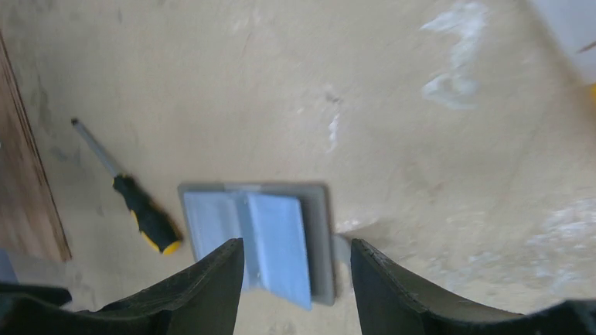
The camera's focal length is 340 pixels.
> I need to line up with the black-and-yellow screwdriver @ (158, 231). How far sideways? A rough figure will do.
Left 14 cm.
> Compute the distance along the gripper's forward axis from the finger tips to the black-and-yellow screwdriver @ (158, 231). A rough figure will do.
12 cm.
